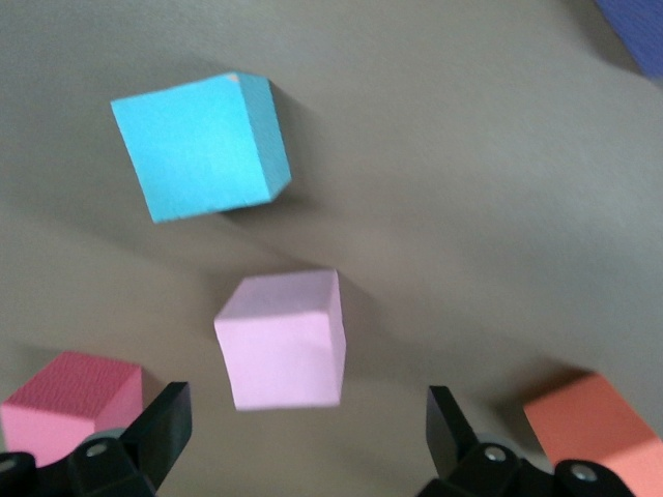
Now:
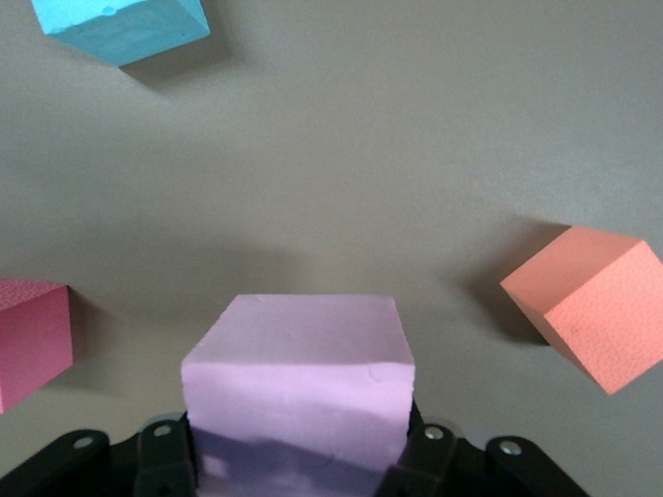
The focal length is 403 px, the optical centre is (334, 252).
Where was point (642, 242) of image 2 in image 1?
[659, 441]
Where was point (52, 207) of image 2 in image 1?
[132, 306]
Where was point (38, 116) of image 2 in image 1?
[124, 231]
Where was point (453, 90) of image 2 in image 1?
[513, 253]
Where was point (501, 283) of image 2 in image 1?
[524, 410]
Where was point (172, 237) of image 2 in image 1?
hidden
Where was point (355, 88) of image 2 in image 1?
[422, 242]
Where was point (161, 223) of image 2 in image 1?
hidden
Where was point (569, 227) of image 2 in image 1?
[594, 373]
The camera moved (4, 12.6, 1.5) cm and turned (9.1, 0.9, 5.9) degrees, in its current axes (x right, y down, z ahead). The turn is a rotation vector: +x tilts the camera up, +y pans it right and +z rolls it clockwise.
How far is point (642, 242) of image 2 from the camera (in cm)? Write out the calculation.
In image 1: (659, 441)
Lens distortion: small
With the camera's turn undone = (659, 441) rotated by (-9.1, -0.9, -5.9) degrees = (698, 484)
Shift in y = 484 - 242 = 242 px
Pixels from centre = 484 - 252 = 232 px
Depth = (focal length · move down - pixels from centre · move ahead) / shift = (403 · 12.6 - 232 · 1.5) / 242 = (5077.8 - 348) / 242 = 4729.8 / 242 = 19.5 cm
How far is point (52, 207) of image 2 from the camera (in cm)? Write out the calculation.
In image 1: (132, 306)
Lens distortion: small
With the camera's turn undone = (132, 306) rotated by (-9.1, -0.9, -5.9) degrees = (126, 396)
Shift in y = 396 - 207 = 189 px
Pixels from centre = 396 - 252 = 144 px
Depth = (focal length · move down - pixels from centre · move ahead) / shift = (403 · 12.6 - 144 · 1.5) / 189 = (5077.8 - 216) / 189 = 4861.8 / 189 = 25.7 cm
